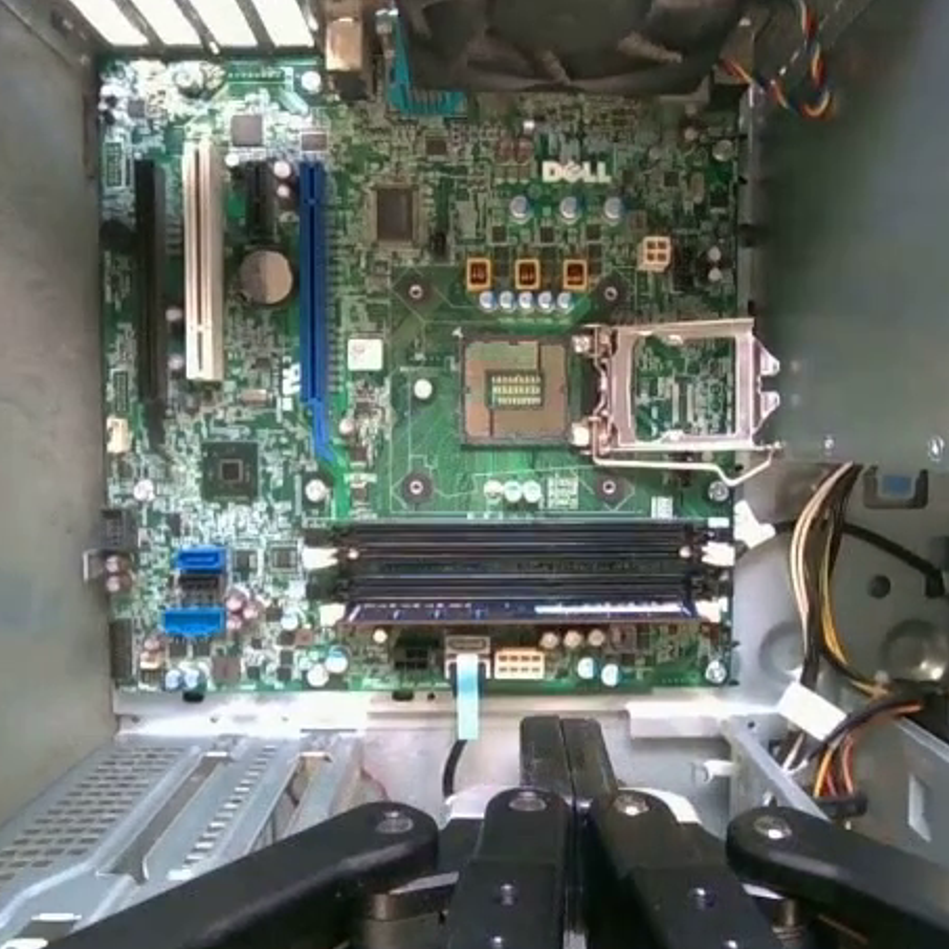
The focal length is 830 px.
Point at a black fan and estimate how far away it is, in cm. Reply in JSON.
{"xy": [484, 32], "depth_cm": 23.1}
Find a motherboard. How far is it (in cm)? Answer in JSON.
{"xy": [424, 336], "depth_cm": 31.8}
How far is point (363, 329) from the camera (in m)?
0.318
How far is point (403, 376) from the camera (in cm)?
31.9
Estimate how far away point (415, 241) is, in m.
0.316
